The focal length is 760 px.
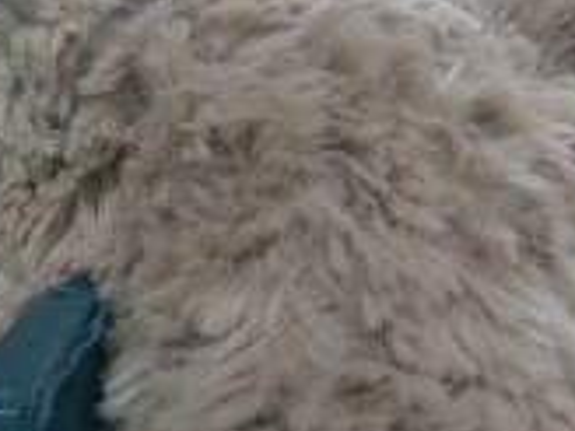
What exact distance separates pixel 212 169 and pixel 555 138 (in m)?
0.040

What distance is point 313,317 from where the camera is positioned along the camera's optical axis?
0.080 metres

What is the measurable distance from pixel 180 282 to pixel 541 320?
0.039 metres

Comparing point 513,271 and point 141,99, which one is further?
point 141,99

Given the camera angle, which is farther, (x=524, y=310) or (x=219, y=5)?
(x=219, y=5)

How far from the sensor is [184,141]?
0.093 metres

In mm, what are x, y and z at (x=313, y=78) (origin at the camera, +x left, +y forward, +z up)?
(-3, 94, 16)

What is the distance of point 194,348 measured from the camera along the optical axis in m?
0.081

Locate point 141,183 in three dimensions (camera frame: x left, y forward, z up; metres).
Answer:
(0.018, 0.094, 0.004)

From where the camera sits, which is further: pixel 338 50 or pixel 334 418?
pixel 338 50

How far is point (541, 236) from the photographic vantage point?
0.081 metres

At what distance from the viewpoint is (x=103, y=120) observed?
100 millimetres

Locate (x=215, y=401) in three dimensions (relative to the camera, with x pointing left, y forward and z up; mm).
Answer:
(7, 77, -19)

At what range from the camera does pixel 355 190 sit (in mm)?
86

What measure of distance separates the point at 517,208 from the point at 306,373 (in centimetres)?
3.0

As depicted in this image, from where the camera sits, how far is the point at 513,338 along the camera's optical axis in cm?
7.6

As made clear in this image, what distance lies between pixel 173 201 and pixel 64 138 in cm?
2.1

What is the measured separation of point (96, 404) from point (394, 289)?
0.113 feet

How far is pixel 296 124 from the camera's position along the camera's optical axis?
0.299 ft

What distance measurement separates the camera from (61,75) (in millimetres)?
104
